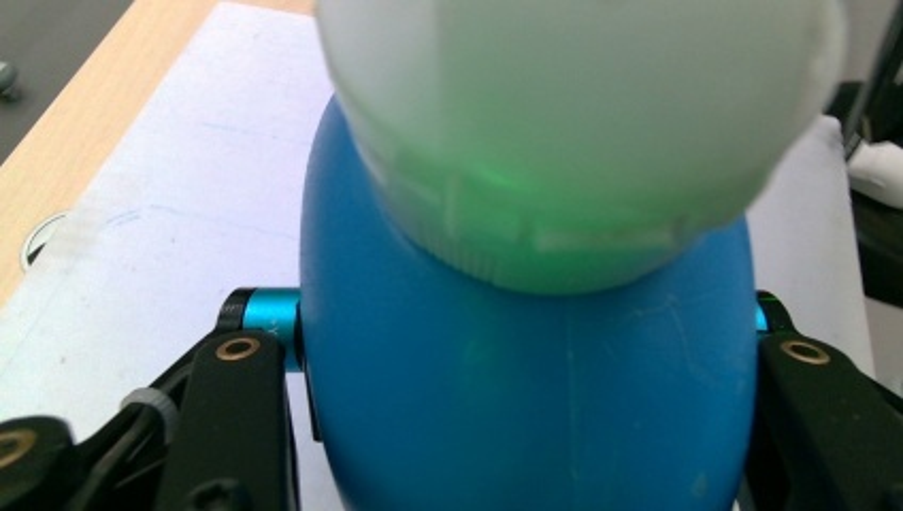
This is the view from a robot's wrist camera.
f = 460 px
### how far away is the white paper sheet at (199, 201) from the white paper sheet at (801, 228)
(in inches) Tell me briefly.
About 15.6 in, straight-line.

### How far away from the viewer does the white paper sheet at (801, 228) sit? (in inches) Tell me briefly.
Close to 11.8 in.

